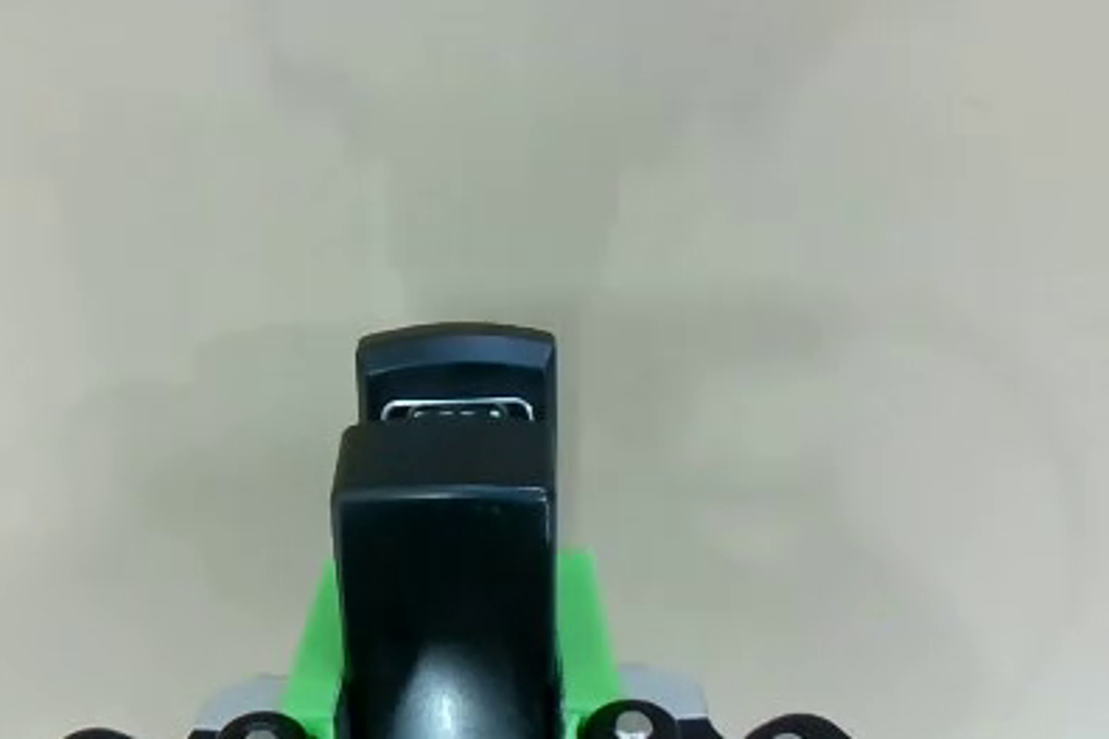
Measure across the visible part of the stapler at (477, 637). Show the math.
True size ≈ 2.7 cm
Endpoints: (342, 640), (558, 636)
Apparent size = sqrt((558 - 342)^2 + (640 - 636)^2) = 216 px
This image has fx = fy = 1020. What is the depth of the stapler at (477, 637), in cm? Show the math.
Depth = focal length * true size / apparent size = 1020 * 2.7 / 216 = 12.8 cm
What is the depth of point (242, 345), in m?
0.214
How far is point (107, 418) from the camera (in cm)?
22.1
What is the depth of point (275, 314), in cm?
21.1
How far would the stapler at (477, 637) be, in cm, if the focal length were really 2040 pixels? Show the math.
Depth = focal length * true size / apparent size = 2040 * 2.7 / 216 = 25.5 cm
